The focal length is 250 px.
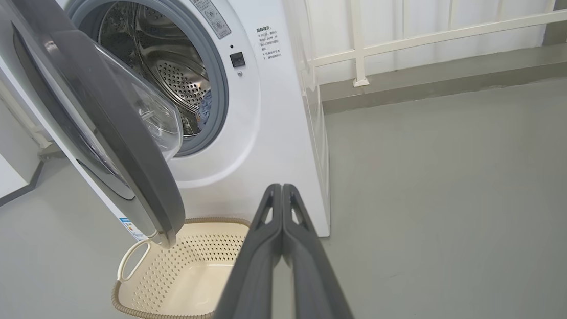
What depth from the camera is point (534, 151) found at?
682mm

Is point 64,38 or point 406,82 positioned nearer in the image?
point 64,38

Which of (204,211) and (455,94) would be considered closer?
(204,211)

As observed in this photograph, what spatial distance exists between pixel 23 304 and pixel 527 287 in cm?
117.6

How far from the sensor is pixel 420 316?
0.433m

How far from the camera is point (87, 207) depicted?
982mm

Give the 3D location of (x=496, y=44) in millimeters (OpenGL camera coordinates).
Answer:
(948, 513, -1090)

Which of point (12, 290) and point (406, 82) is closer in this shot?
point (12, 290)

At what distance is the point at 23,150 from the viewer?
1310 mm

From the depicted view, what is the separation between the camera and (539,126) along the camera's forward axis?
765 millimetres

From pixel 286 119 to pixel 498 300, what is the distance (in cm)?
46.7

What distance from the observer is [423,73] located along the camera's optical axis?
1132 mm

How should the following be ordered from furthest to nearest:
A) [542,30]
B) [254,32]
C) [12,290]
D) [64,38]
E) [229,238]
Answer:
[542,30], [12,290], [229,238], [254,32], [64,38]

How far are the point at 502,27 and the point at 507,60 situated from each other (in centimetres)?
14.1

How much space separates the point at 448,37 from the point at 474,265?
3.168 ft

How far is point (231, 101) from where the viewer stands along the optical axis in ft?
1.463

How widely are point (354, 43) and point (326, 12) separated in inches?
6.98

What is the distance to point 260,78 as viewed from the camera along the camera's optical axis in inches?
15.58

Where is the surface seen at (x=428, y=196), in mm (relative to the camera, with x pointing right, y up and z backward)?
(366, -94, -646)

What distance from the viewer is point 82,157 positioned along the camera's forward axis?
493mm

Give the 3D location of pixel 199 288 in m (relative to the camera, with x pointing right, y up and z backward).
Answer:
(-0.197, -0.303, -0.586)

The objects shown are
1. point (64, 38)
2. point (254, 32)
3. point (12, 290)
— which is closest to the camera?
point (64, 38)

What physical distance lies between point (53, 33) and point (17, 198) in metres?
1.696
